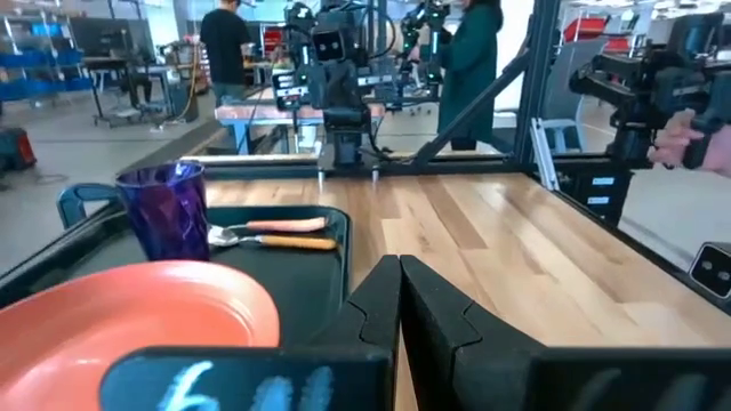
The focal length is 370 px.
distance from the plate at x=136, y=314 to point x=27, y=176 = 410.3 cm
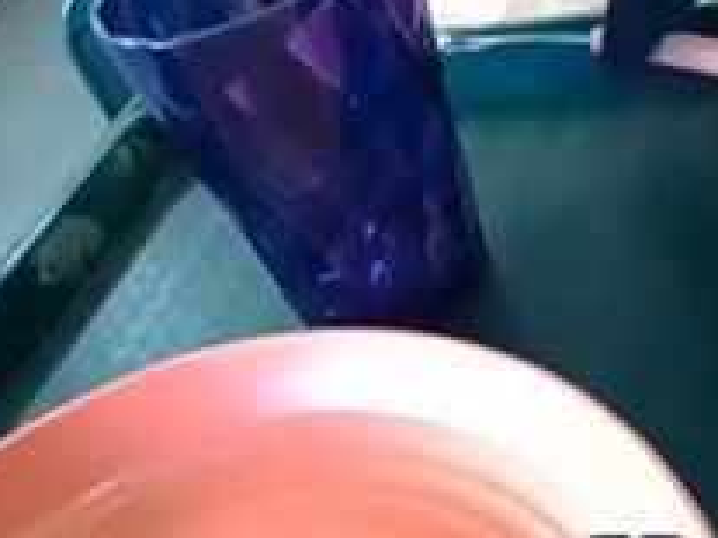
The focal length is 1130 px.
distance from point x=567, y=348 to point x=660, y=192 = 7.4 cm
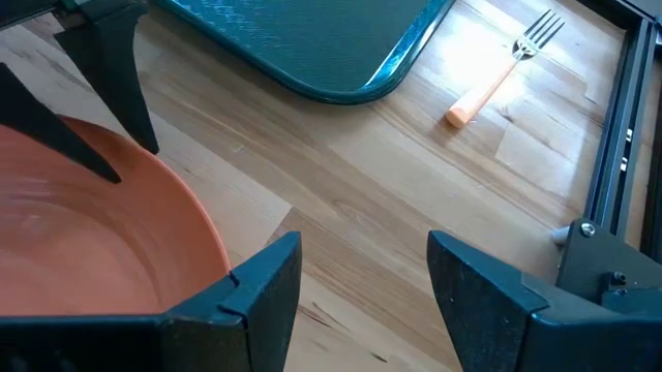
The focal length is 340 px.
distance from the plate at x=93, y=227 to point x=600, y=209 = 36.0 cm
